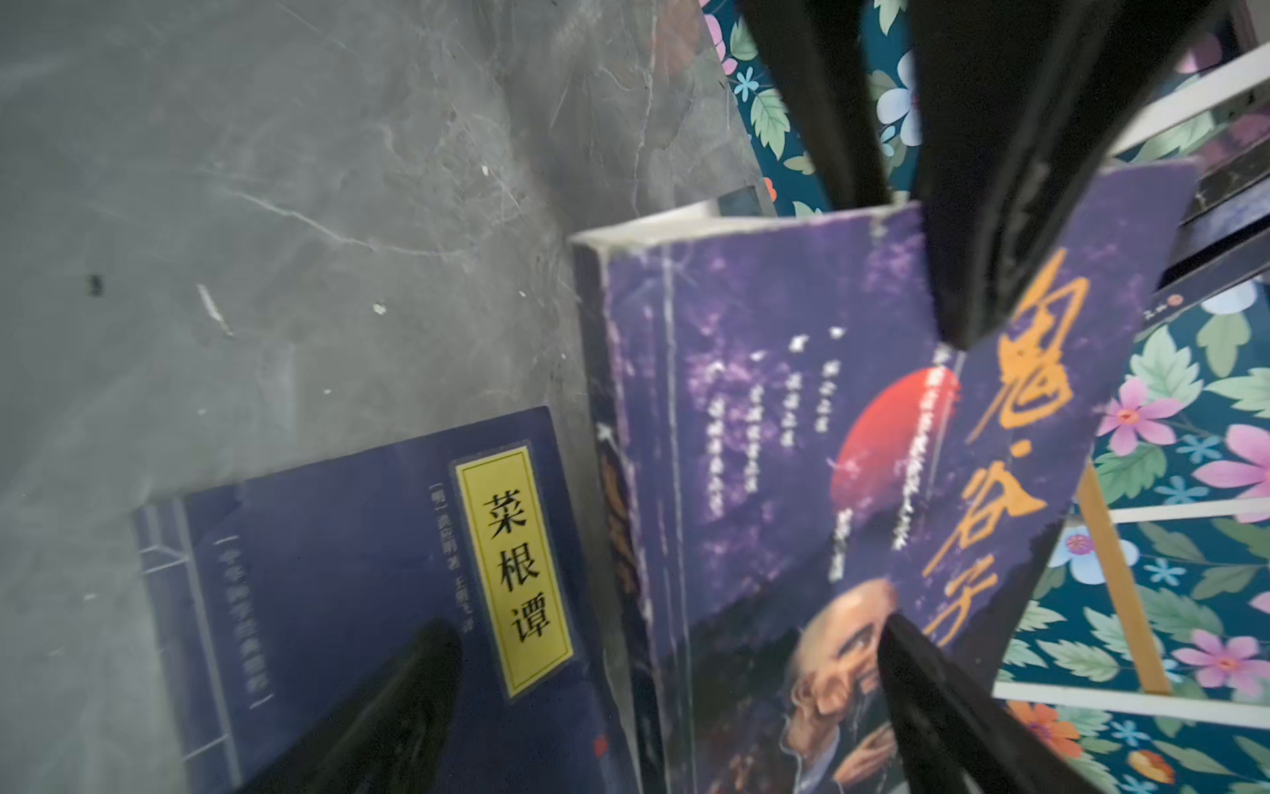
**Question:** To protect a centred gripper from the painted bald old man, on which side should a bumper pad go, left or right?
1. left
2. right
**Answer:** 2. right

**Question:** Moving the dark purple book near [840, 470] and the painted bald old man only sideways so that one eclipses the other as seen from the camera, which gets eclipsed, the dark purple book or the painted bald old man?
1. the dark purple book
2. the painted bald old man
**Answer:** 2. the painted bald old man

